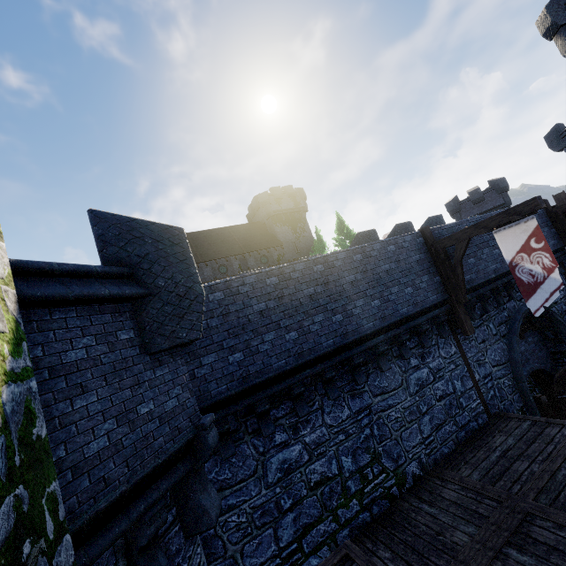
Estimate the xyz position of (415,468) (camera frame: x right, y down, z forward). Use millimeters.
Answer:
(3814, 5345, 8164)

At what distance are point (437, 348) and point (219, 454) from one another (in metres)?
7.72

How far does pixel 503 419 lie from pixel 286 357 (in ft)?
27.0

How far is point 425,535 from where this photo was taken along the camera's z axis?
250 inches

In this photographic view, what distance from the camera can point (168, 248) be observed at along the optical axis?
4.37 metres

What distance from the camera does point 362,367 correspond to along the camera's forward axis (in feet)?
27.4

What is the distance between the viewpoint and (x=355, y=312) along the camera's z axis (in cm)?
816

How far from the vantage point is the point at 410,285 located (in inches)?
368

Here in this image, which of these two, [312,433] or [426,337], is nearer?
[312,433]

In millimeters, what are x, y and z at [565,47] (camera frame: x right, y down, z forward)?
(19251, -16058, 19281)

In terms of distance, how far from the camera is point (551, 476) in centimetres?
671

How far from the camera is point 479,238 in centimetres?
1169

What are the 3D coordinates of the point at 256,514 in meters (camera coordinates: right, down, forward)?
(-0.58, 5.13, 6.28)

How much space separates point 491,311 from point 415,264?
14.5 feet

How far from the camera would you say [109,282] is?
367 cm

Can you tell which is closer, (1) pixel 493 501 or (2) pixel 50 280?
(2) pixel 50 280

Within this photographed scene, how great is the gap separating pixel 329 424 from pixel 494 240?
10.7 metres

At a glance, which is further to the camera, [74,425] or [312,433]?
[312,433]

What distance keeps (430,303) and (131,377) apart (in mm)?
8958

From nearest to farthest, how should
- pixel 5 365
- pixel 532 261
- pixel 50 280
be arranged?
pixel 5 365 → pixel 50 280 → pixel 532 261

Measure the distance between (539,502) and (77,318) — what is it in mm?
9558

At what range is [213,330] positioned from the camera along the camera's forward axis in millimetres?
6461

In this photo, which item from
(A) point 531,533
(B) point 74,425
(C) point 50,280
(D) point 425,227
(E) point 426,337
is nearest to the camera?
(B) point 74,425
